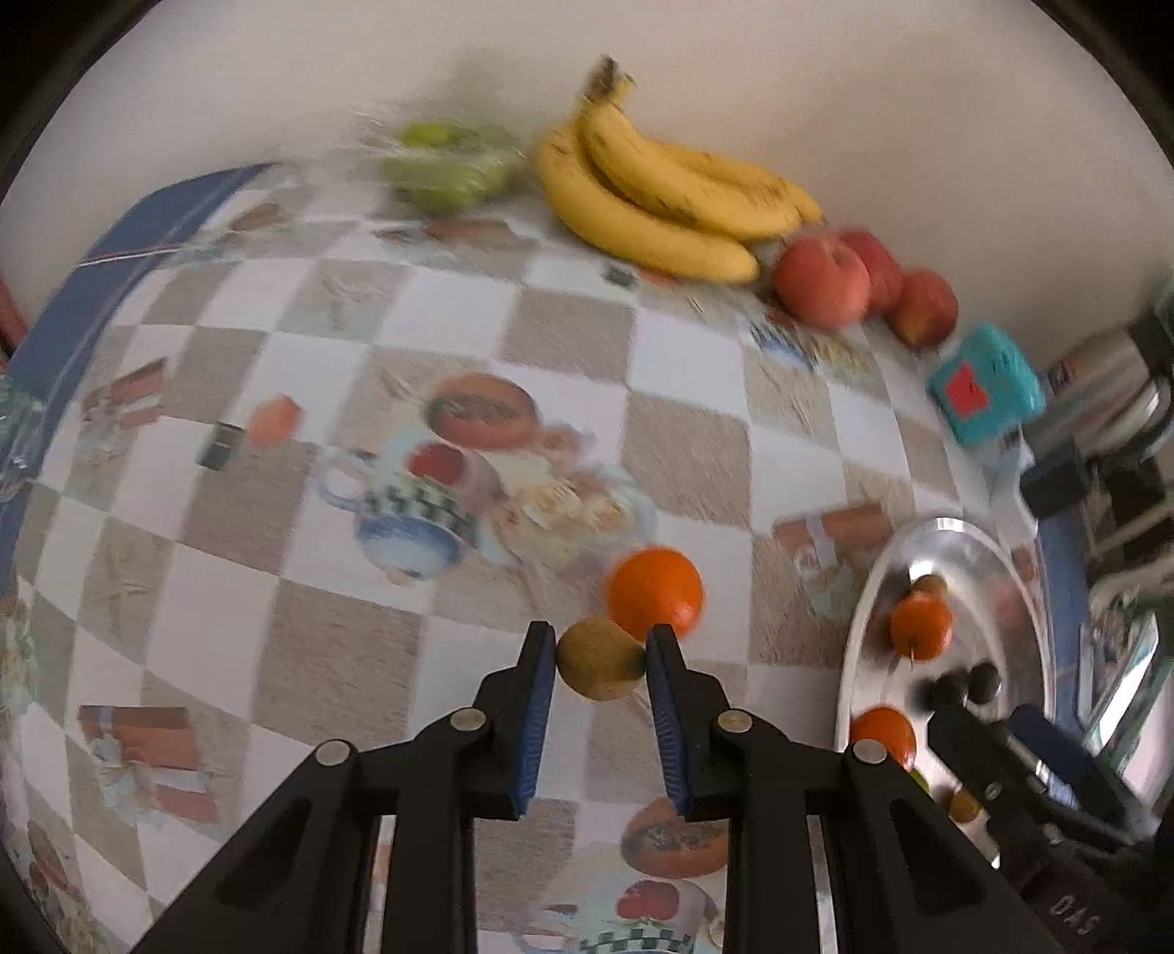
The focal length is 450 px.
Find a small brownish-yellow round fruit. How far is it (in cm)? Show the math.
Position in the image: (600, 659)
Opposite edges: (561, 636), (636, 685)
Size in the image = sqrt((636 - 561)**2 + (685 - 636)**2) = 90 px
Real size ~ 2.5 cm
Depth = focal length * real size / size in the image = 450 * 2.5 / 90 = 12.5 cm
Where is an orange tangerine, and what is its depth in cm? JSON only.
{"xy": [655, 591], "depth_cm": 15.0}
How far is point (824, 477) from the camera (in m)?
0.223
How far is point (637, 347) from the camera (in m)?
0.225
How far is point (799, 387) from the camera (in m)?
0.245
